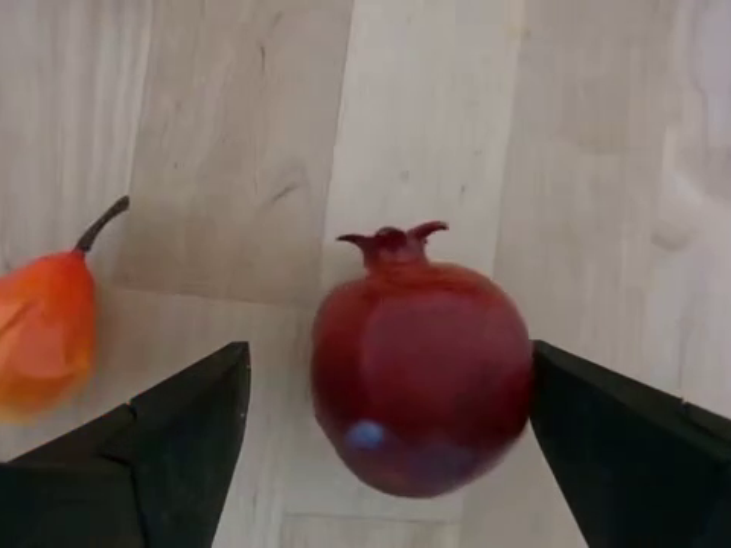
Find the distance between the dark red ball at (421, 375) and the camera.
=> It's 9.2 centimetres away.
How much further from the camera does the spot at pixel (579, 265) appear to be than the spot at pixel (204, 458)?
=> Just about 6.8 centimetres.
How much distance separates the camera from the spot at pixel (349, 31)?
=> It's about 13.1 centimetres away.
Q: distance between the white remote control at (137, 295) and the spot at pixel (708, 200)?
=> This image doesn't seem to have a white remote control in it.
